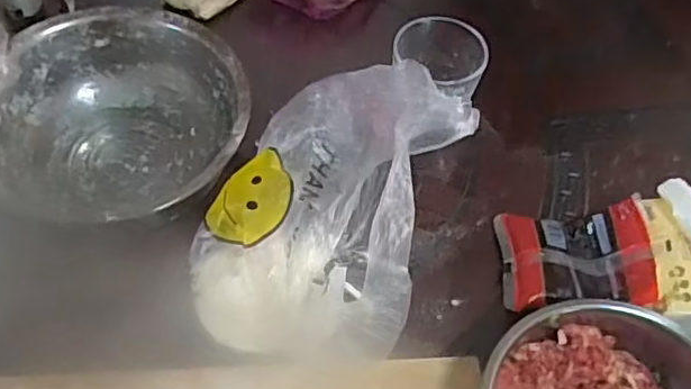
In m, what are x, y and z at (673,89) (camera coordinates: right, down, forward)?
(0.433, -0.135, 0.870)

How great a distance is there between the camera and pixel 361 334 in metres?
0.572

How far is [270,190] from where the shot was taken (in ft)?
1.920

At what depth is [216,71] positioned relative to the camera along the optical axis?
2.389 feet

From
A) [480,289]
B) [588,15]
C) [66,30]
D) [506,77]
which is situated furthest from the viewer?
[588,15]

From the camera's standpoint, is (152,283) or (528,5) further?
(528,5)

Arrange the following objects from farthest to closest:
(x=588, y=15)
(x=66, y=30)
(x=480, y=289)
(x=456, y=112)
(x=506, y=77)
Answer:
1. (x=588, y=15)
2. (x=506, y=77)
3. (x=66, y=30)
4. (x=480, y=289)
5. (x=456, y=112)

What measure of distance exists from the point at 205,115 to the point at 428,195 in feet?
0.915

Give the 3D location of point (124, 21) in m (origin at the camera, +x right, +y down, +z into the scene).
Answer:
(-0.258, -0.198, 0.753)

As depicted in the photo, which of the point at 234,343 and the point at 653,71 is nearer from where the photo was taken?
the point at 234,343

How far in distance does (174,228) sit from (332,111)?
7.99 inches

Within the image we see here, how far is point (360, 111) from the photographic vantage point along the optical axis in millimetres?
617

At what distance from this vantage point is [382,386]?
21.93 inches

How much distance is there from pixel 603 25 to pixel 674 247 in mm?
435

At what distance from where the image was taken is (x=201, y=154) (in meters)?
0.742

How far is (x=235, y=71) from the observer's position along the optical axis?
69.0cm

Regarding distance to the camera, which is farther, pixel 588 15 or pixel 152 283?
pixel 588 15

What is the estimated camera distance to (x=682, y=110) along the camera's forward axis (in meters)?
0.836

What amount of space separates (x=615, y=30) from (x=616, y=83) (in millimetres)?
95

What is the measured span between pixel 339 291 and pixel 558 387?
0.706ft

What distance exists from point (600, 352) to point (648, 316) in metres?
0.055

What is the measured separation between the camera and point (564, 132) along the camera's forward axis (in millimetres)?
805

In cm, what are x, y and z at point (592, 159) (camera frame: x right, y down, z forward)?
(29.7, -4.0, 78.2)
